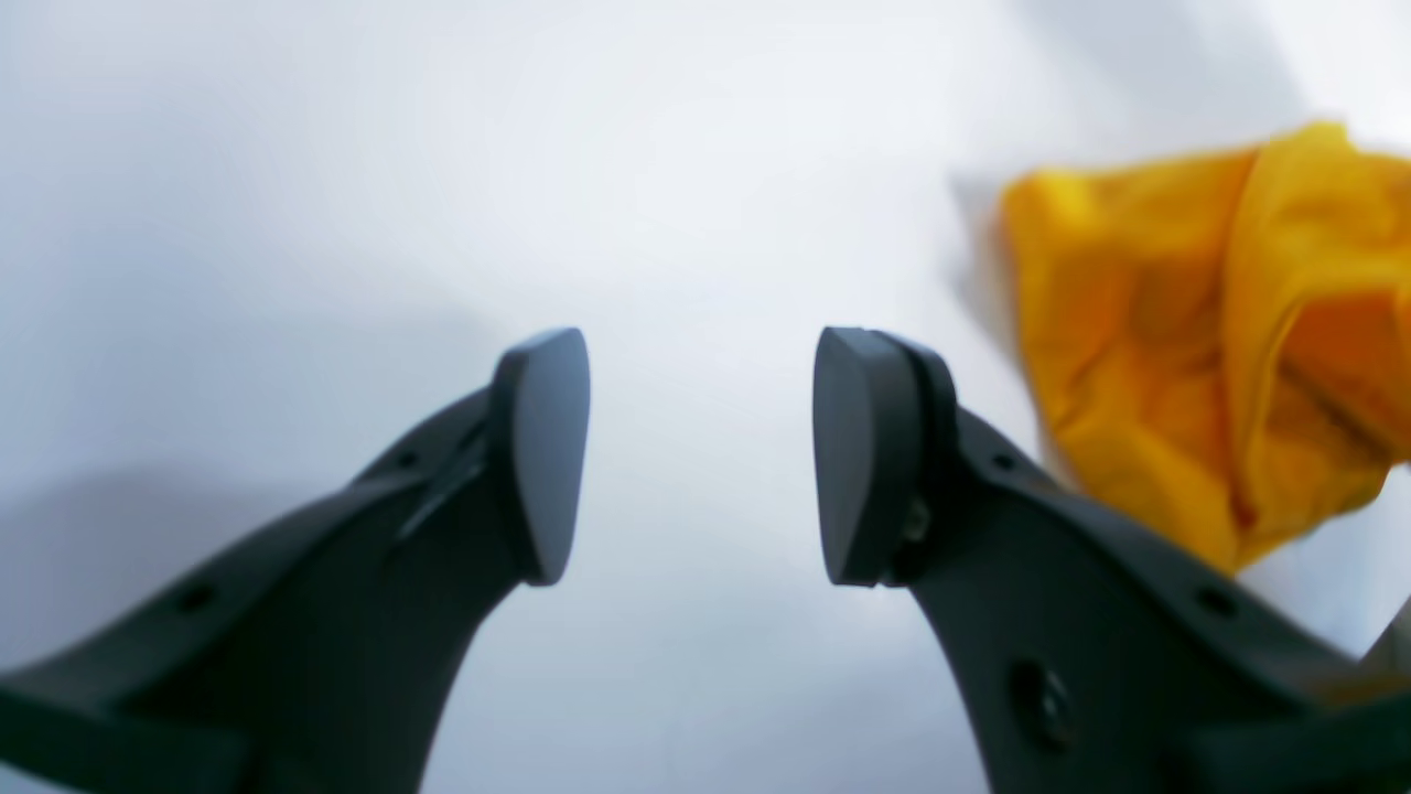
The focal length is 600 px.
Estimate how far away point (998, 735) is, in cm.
7.6
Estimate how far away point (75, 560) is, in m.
0.147
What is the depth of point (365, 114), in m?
0.179
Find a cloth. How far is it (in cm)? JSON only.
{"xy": [1213, 266], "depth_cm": 22.0}
